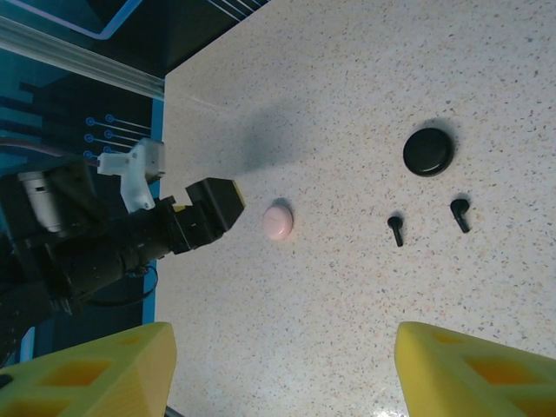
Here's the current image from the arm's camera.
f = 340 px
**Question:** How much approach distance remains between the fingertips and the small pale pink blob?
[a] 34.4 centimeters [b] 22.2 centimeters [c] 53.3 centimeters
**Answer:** a

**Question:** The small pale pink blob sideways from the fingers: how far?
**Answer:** Left 0.7 centimeters

